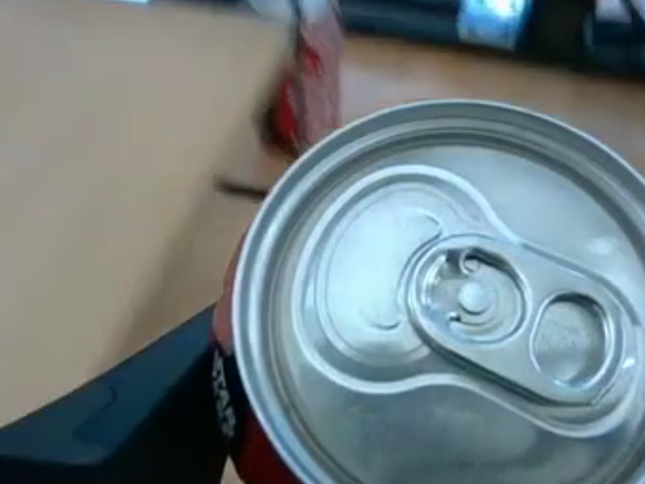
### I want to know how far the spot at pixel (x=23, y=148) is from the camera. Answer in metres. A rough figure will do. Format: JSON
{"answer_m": 0.27}

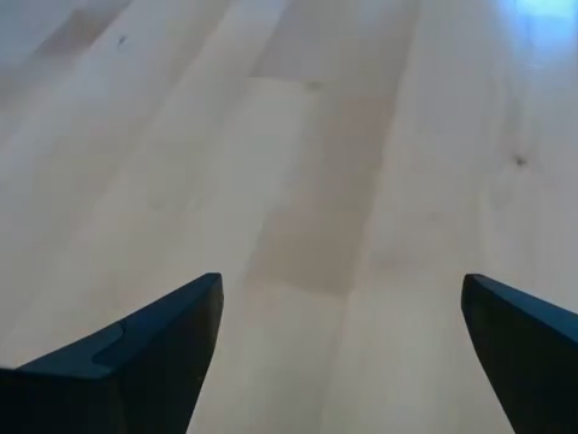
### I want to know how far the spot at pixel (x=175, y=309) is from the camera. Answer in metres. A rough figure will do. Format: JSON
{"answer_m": 0.08}

